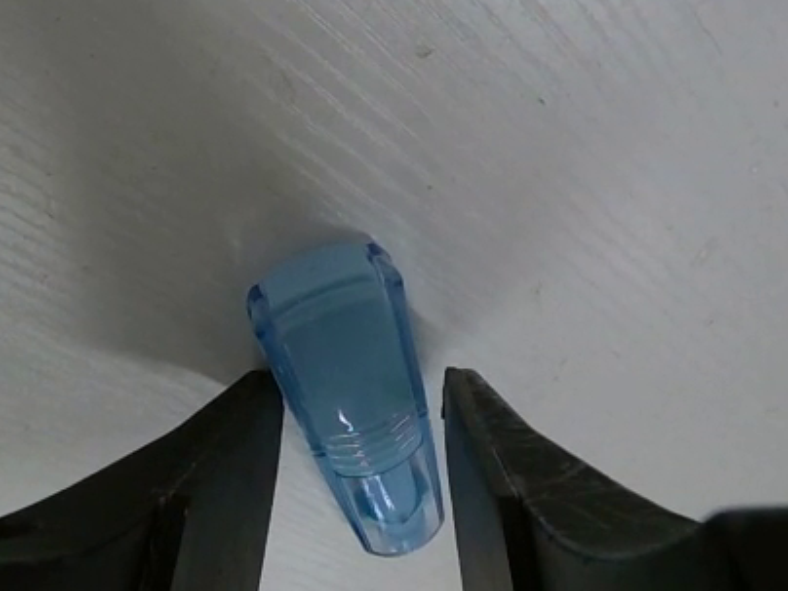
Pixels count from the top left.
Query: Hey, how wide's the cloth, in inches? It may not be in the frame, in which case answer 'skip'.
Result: skip
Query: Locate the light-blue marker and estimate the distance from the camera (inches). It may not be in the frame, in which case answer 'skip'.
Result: (348, 394), 5.3 inches
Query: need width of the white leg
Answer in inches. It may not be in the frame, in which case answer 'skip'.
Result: skip
